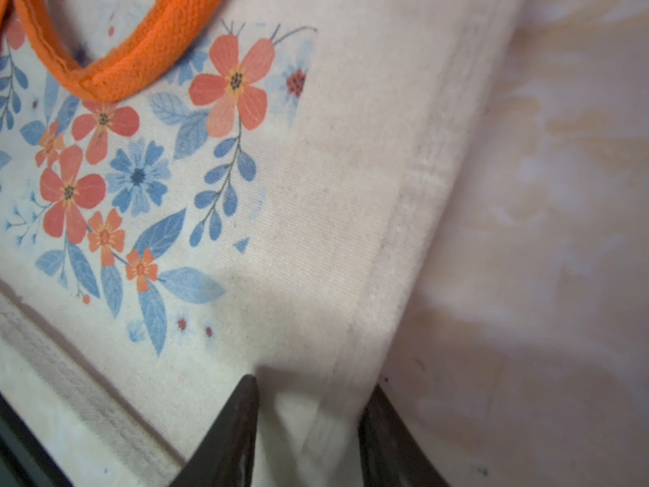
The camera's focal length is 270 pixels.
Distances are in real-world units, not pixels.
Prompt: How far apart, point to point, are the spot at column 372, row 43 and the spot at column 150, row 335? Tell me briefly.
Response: Approximately 13.4 centimeters.

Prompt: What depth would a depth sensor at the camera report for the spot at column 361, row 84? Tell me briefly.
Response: It's roughly 8.5 centimeters from the lens.

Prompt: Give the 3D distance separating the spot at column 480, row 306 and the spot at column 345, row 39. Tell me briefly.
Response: I'd say 9.0 centimeters.

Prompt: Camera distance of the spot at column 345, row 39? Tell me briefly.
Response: Estimated at 8.6 centimeters.

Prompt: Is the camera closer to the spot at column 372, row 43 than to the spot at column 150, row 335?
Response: Yes.

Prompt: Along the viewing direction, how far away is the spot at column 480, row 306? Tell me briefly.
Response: The depth is 8.9 centimeters.

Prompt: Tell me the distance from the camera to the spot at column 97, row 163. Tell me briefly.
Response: Around 12.3 centimeters.

